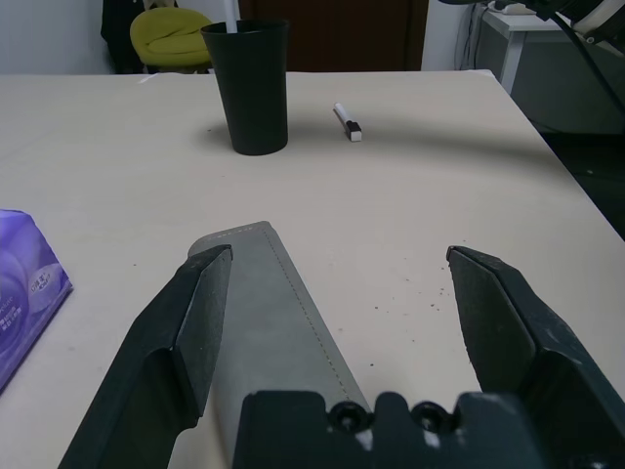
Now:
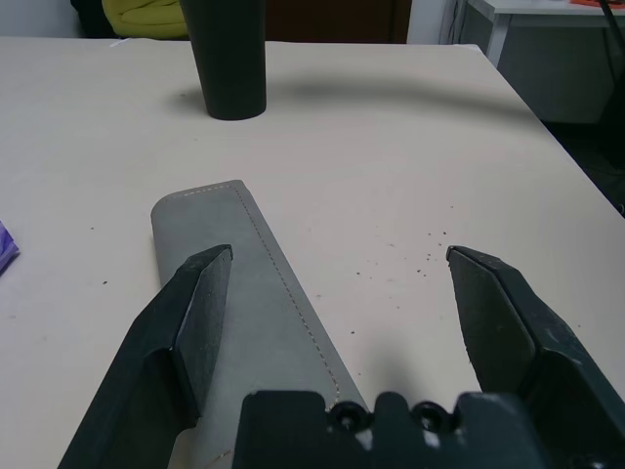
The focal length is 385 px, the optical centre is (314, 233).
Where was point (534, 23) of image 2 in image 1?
[550, 40]
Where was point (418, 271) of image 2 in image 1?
[432, 305]
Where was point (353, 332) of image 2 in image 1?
[372, 364]
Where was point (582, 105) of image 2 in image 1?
[604, 116]
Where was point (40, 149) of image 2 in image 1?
[84, 188]
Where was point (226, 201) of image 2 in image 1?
[255, 243]
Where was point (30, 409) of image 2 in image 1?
hidden
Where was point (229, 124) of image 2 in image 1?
[254, 160]
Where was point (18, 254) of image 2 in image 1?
[72, 290]
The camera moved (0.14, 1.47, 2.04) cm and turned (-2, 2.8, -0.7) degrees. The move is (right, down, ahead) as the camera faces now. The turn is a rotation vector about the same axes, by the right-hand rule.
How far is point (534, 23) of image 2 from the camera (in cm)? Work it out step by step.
Same point in image 1: (550, 40)
Lens distortion: small
Corrected for the turn = (550, 40) rotated by (2, -2.8, 0.7) degrees = (531, 31)
Shift in y = 31 − 23 = 8 px, too small to triangulate
Depth ≈ 118.7 cm
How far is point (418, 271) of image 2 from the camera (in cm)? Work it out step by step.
Same point in image 1: (432, 305)
Lens distortion: small
Corrected for the turn = (432, 305) rotated by (2, -2.8, 0.7) degrees = (410, 292)
Shift in y = 292 − 271 = 21 px
Pixels from centre = 292 − 233 = 59 px
Depth = (focal length × move down − pixels from centre × move ahead) / shift = (385 × 1.47 − 59 × 2.04) / 21 = (565.95 − 120.36) / 21 = 445.59 / 21 = 21.2 cm
